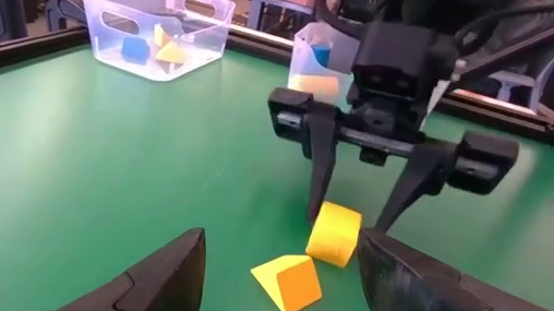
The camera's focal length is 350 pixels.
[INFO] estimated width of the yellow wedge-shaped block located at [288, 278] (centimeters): 3
